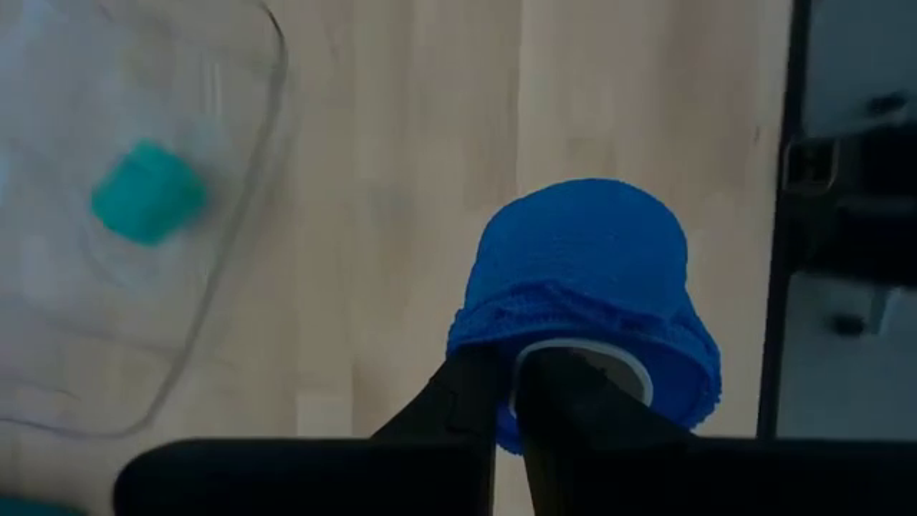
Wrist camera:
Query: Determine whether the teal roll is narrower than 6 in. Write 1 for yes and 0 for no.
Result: 1
